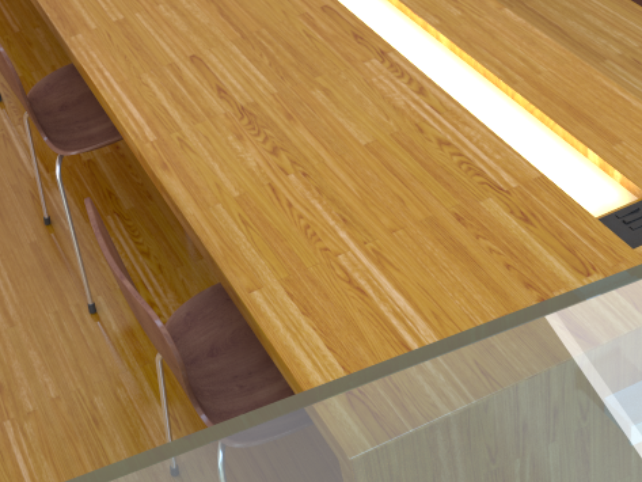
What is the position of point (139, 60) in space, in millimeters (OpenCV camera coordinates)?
(-363, -359, 2412)

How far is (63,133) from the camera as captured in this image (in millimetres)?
2685

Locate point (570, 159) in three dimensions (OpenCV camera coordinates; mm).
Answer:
(402, -130, 1971)

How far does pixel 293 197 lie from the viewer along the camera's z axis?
6.46 feet

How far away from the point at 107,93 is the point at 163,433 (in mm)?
693

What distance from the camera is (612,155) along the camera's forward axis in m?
1.92

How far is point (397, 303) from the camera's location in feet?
5.67

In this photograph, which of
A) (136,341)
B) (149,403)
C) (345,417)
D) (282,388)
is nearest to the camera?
(345,417)

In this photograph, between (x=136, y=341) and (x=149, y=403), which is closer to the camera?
(x=149, y=403)

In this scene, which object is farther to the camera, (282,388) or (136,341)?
(136,341)

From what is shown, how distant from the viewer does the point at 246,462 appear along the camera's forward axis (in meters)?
1.38

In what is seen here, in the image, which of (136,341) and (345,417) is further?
(136,341)

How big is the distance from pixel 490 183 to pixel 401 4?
0.65 m

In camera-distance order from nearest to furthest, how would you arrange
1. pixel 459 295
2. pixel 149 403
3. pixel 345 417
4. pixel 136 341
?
1. pixel 345 417
2. pixel 459 295
3. pixel 149 403
4. pixel 136 341

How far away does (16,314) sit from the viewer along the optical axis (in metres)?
2.81

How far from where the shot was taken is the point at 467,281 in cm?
174

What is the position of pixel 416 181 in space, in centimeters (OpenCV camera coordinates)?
(15, -10, 195)

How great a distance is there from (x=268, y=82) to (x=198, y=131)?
18 cm

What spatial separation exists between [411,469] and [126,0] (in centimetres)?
149

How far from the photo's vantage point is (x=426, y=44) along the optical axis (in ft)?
7.63

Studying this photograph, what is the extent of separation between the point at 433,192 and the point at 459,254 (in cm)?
16

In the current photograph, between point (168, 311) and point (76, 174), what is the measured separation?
68 cm

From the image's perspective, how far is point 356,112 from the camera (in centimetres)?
214
